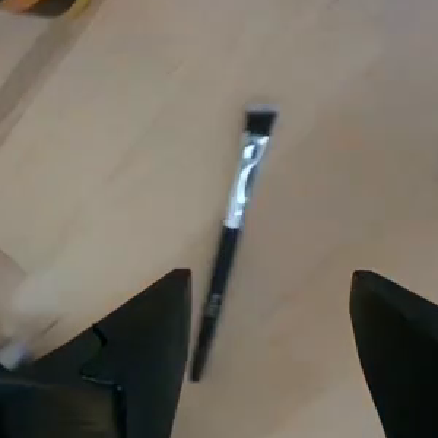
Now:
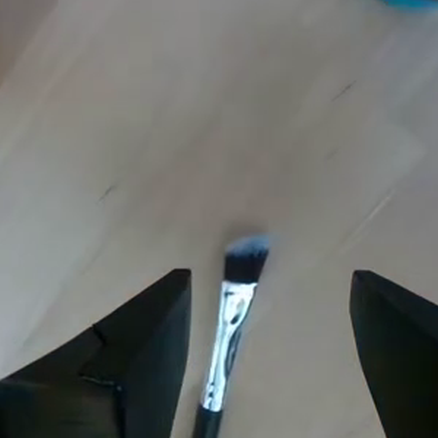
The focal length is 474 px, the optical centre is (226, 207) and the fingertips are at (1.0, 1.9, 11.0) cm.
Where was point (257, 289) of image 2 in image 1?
[269, 139]
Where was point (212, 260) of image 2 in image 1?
[238, 117]
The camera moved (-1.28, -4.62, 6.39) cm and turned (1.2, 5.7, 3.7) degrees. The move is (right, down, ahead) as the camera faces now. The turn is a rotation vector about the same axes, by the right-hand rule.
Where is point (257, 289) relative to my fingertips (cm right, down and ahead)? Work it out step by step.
Same point in image 1: (269, 139)
Lens distortion: small
Corrected for the turn = (269, 139) rotated by (-1.2, -5.7, -3.7) degrees = (218, 148)
Disparity in y = 148 - 289 = -141 px
Pixels from centre = 148 - 207 = -59 px
Depth = (focal length · move down - pixels from centre · move ahead) / disparity = (474 · (-4.62) - (-59) · 6.39) / (-141) = (-2189.88 - (-377.01)) / (-141) = -1812.87 / (-141) = 12.9 cm
Right of the camera = (x - centre x) · depth / focal length = (257 - 226) · 12.9 / 474 = 0.8 cm
Down from the camera = (y - centre y) · depth / focal length = (289 - 207) · 12.9 / 474 = 2.2 cm
From the fingertips = (right, down, depth) - fingertips = (0.8, 2.2, 12.9) - (1.0, 1.9, 11.0) = (-0.2, 0.3, 1.9) cm
Is that point where the fingertips would close? no
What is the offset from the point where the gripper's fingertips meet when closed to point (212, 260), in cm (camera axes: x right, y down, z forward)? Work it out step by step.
Same point in image 1: (238, 117)
Lens distortion: small
Corrected for the turn = (238, 117) rotated by (-1.2, -5.7, -3.7) degrees = (185, 128)
Disparity in y = 128 - 260 = -132 px
Pixels from centre = 128 - 207 = -79 px
Depth = (focal length · move down - pixels from centre · move ahead) / disparity = (474 · (-4.62) - (-79) · 6.39) / (-132) = (-2189.88 - (-504.81)) / (-132) = -1685.07 / (-132) = 12.8 cm
Right of the camera = (x - centre x) · depth / focal length = (212 - 226) · 12.8 / 474 = -0.4 cm
Down from the camera = (y - centre y) · depth / focal length = (260 - 207) · 12.8 / 474 = 1.4 cm
From the fingertips = (right, down, depth) - fingertips = (-0.4, 1.4, 12.8) - (1.0, 1.9, 11.0) = (-1.4, -0.5, 1.8) cm
Is that point where the fingertips would close? no
